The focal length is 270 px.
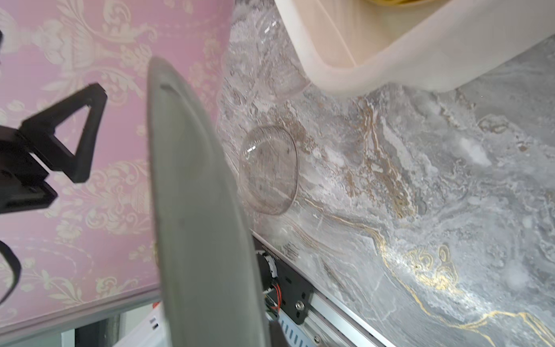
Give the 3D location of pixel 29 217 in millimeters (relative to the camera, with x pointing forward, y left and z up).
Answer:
(463, 471, -78)

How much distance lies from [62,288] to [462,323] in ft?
2.336

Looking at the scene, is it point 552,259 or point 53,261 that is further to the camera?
point 53,261

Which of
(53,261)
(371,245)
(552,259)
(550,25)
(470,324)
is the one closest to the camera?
(550,25)

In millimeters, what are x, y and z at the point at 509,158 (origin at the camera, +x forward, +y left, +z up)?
(267, -208, 12)

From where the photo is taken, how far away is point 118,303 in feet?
2.046

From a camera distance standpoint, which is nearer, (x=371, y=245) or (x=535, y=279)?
(x=535, y=279)

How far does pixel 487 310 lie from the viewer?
0.278m

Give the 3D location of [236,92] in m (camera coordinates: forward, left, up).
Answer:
(0.548, 0.087, 0.153)

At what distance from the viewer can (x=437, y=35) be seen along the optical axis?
142 mm

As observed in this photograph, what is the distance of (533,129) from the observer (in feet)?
0.843

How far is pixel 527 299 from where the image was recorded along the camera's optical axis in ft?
0.852

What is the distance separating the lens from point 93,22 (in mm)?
450

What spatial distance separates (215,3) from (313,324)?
0.625 m

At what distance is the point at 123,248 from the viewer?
61.1 centimetres

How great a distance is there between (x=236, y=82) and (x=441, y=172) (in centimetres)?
39.0

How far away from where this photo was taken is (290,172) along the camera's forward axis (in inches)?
17.74

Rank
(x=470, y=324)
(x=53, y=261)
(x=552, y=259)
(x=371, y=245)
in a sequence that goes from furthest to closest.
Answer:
(x=53, y=261) → (x=371, y=245) → (x=470, y=324) → (x=552, y=259)

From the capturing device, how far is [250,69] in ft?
1.686

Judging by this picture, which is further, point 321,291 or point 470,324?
point 321,291

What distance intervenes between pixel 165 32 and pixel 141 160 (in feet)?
0.843

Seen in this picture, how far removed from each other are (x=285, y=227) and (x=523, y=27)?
0.348 metres

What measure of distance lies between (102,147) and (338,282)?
19.66 inches
